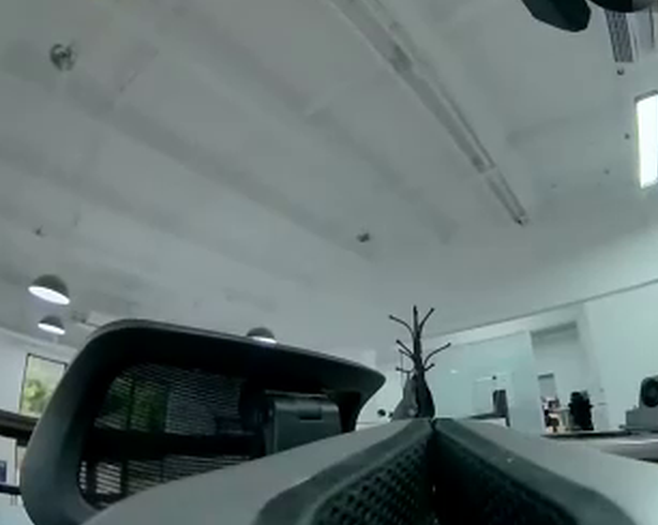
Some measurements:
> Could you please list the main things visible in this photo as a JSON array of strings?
["ceiling", "dome-shaped hanging lamps", "black chair with a mesh back", "coat rack", "bright rectangular ceiling light", "glass partition", "window", "grey and black object in the foreground"]
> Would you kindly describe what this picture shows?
It is a low, upward-looking view of a bright indoor space that looks like an office, with a black mesh-backed chair and a grey and black object in the foreground, and a dark branching coat rack and hanging lamps beneath a pale ceiling.
> From this vantage point, how far off is the spot at pixel (232, 9) (m)?
2.27m
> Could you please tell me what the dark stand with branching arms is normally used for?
It is normally used for hanging up coats, hats and bags.
> Distance of the white ceiling at (236, 41) from the lens (m)?
2.52m
